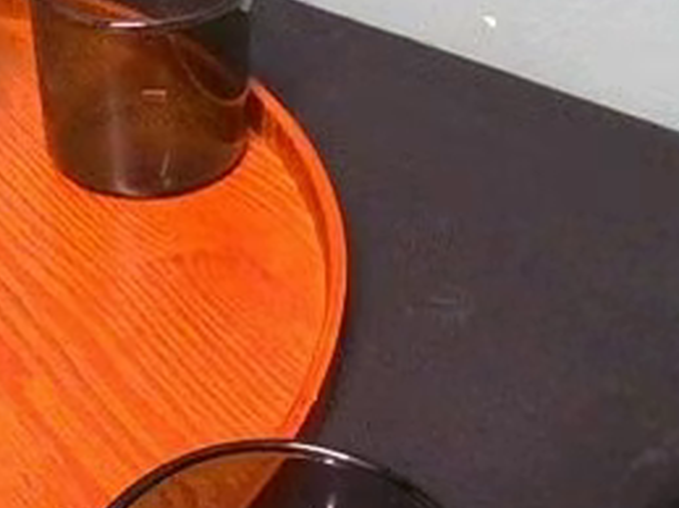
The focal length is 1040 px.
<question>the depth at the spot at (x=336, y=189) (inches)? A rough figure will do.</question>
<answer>13 in.</answer>
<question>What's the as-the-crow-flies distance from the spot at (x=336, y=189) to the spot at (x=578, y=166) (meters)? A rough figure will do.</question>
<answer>0.08 m.</answer>
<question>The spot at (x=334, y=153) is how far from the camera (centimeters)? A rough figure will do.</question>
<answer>35 cm.</answer>
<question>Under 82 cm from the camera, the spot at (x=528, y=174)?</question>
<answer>Yes.</answer>
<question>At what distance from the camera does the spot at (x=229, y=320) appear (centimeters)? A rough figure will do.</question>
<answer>28 cm.</answer>
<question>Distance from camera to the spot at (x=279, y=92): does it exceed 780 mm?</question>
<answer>No.</answer>
